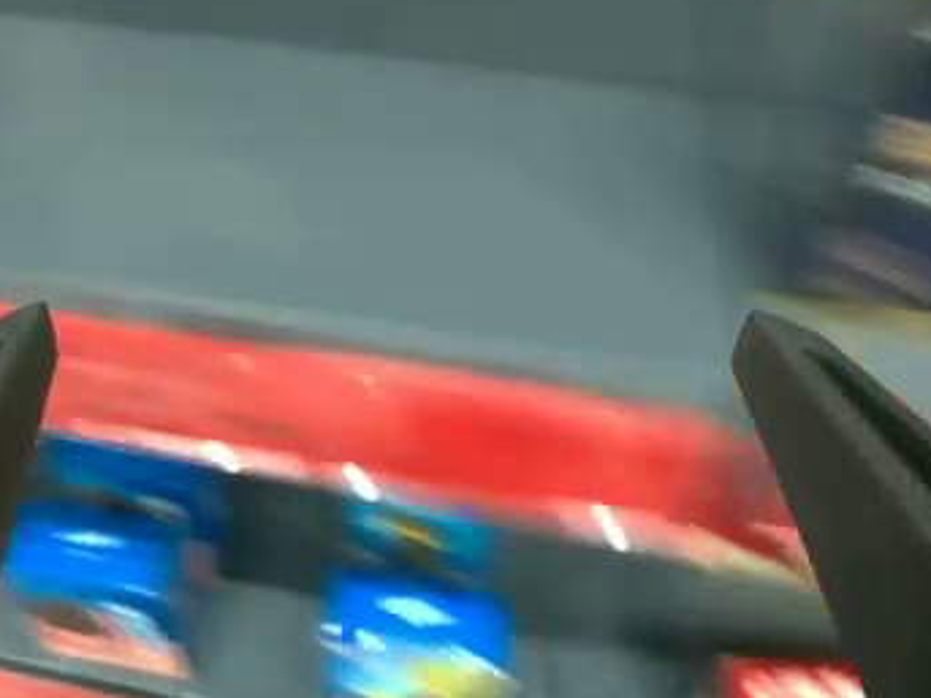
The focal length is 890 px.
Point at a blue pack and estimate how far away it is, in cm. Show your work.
Location: (411, 634)
Endpoints: (324, 655), (508, 655)
Size in the image = 508 - 324 = 184 px
Actual size ≈ 9.6 cm
Distance from the camera = focal length × actual size / size in the image = 890 × 9.6 / 184 = 46.4 cm
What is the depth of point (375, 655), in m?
0.46
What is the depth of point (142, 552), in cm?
47.7
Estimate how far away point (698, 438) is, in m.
0.23
